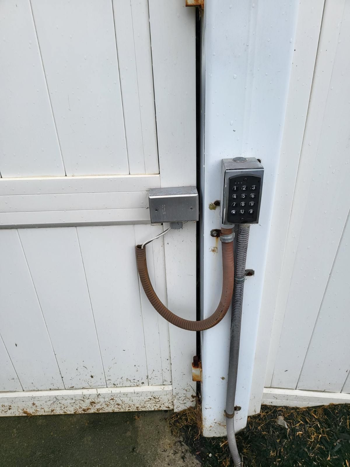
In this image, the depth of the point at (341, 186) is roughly 96 centimetres.
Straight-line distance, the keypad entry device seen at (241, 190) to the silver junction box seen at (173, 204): 19 centimetres.
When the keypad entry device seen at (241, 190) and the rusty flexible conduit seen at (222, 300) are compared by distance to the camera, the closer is the keypad entry device.
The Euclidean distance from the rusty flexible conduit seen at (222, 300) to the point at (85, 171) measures 47 centimetres.
